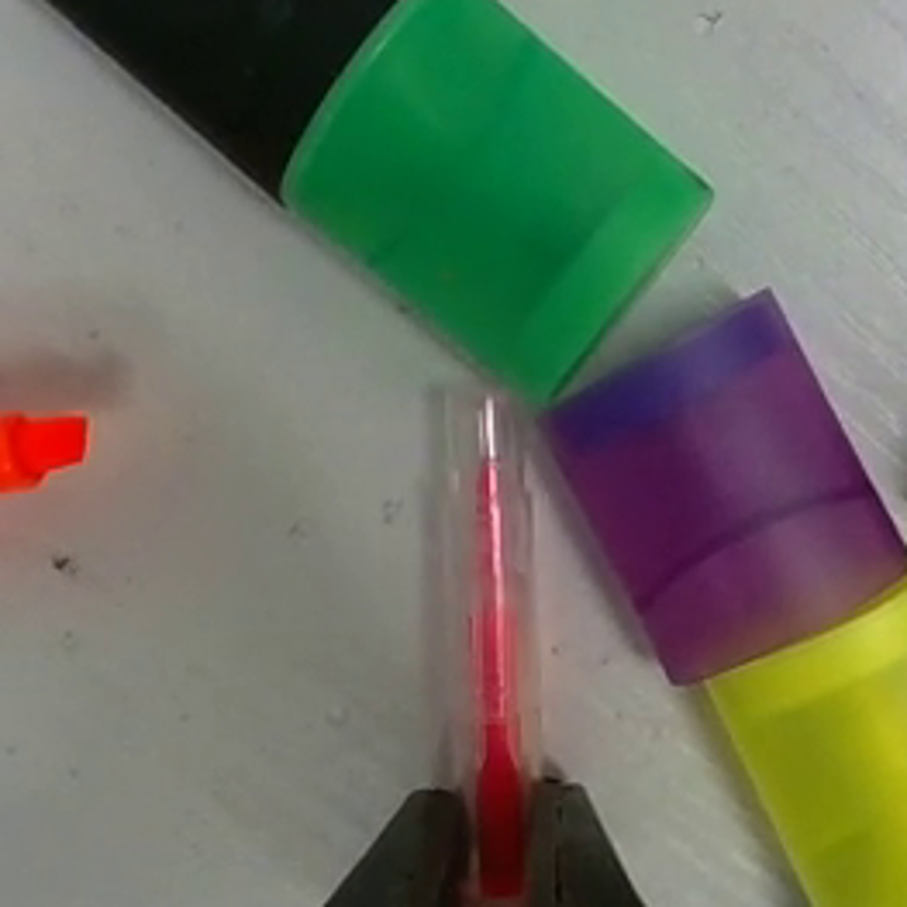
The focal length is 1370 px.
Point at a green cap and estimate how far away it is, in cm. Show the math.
Location: (463, 163)
Opposite edges: (350, 66), (629, 298)
Apparent size = sqrt((629 - 350)^2 + (298 - 66)^2) = 363 px
Physical size ≈ 3.1 cm
Depth = focal length * physical size / apparent size = 1370 * 3.1 / 363 = 11.7 cm
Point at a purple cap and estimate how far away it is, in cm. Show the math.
Location: (708, 467)
Opposite edges: (653, 357), (803, 640)
Apparent size = sqrt((803 - 653)^2 + (640 - 357)^2) = 320 px
Physical size ≈ 3.0 cm
Depth = focal length * physical size / apparent size = 1370 * 3.0 / 320 = 12.8 cm
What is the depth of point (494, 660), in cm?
14.7
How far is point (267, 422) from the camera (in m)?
0.14
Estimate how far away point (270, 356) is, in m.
0.14
